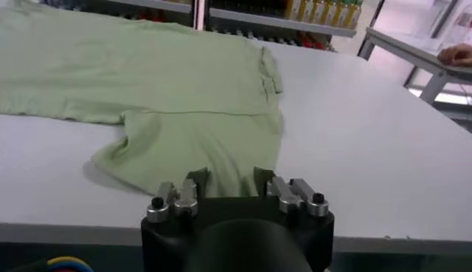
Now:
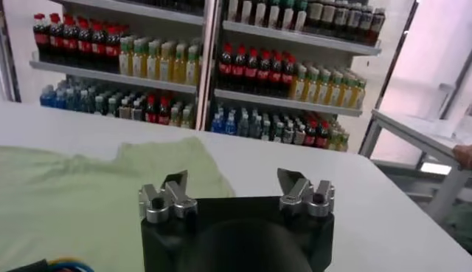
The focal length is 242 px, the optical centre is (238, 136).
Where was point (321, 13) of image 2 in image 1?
out of view
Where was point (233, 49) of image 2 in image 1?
out of view
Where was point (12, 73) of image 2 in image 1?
out of view
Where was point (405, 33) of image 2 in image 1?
out of view
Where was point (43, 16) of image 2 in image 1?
out of view
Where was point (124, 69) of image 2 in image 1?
out of view
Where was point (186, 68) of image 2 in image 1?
out of view
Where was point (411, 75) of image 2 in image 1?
out of view
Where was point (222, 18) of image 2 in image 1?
out of view
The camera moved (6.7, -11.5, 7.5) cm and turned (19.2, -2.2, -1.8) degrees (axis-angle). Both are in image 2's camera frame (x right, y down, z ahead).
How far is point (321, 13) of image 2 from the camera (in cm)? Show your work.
Same point in image 1: out of view, so can't triangulate
Depth ≈ 126.8 cm
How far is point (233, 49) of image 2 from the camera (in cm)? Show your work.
Same point in image 1: out of view, so can't triangulate
Depth ≈ 148.7 cm
